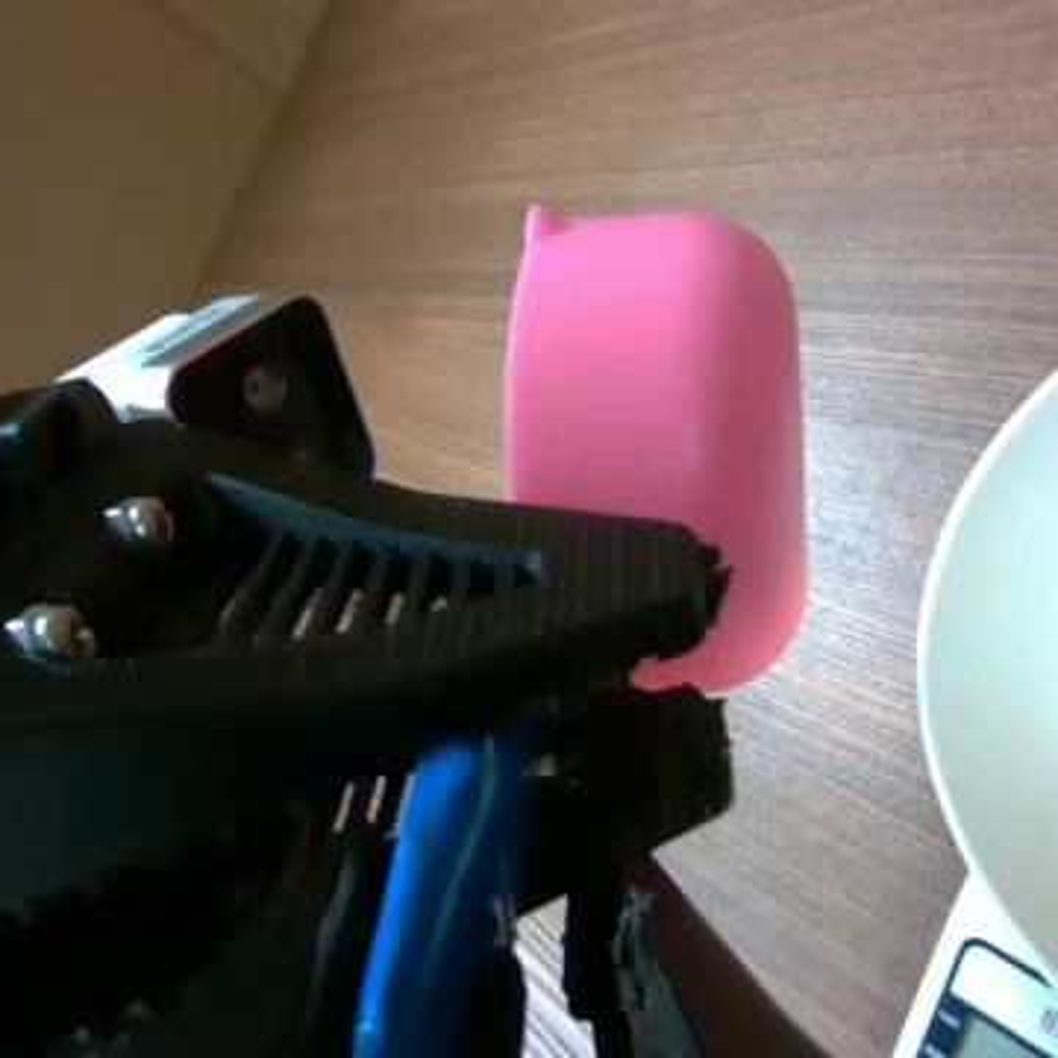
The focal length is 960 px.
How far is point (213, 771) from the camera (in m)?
0.084
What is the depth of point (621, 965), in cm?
7.9
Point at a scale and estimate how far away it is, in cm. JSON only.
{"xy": [994, 1012], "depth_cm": 24.5}
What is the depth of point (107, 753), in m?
0.081
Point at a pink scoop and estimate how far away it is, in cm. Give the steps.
Pixel: (653, 351)
Edge pixels: (506, 448), (800, 448)
Apparent size = 800 - 506 = 294 px
Actual size ≈ 3.7 cm
Depth = focal length · actual size / apparent size = 960 · 3.7 / 294 = 12.1 cm
